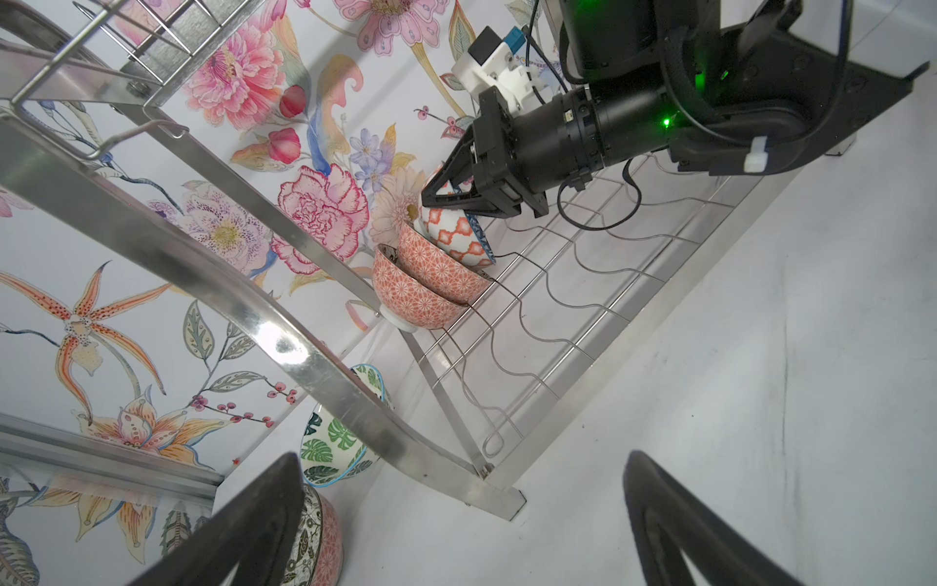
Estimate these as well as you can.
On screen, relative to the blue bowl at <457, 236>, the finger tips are lower.
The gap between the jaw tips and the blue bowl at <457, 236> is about 0.234 m.
